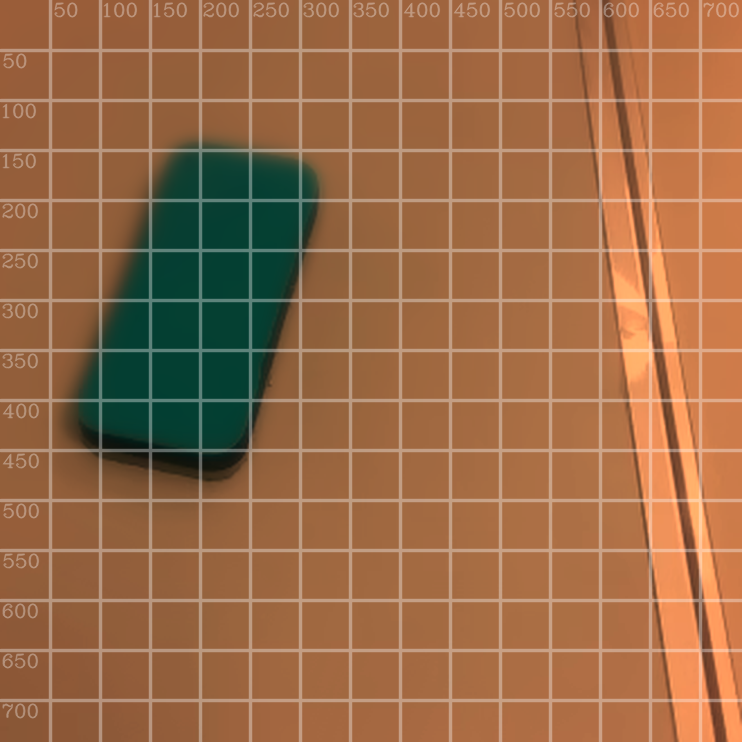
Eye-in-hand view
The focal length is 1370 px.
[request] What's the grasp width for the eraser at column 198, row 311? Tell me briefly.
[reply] To grasp the eraser at column 198, row 311, the gripper must open about 51 mm.
